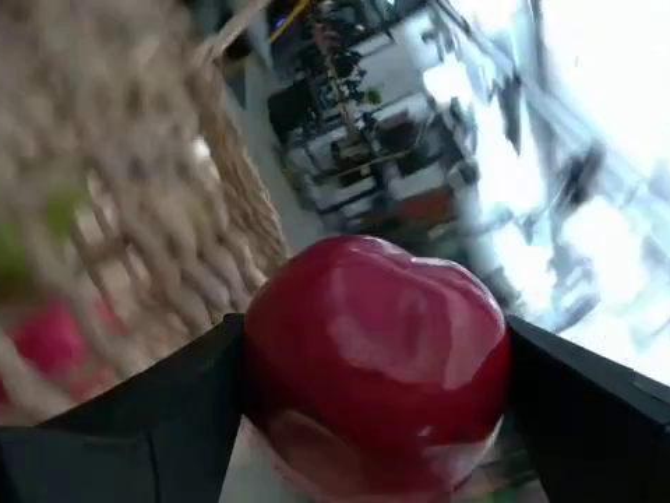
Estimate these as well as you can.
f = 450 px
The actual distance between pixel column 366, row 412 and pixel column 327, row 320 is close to 1.8 cm.
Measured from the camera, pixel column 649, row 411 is 6.2 cm away.
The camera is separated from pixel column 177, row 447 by 6.6 cm.
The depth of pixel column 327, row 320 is 8.5 cm.
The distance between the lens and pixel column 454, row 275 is 9.5 cm.
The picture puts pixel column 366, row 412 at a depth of 7.9 cm.
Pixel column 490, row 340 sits 8.8 cm from the camera.
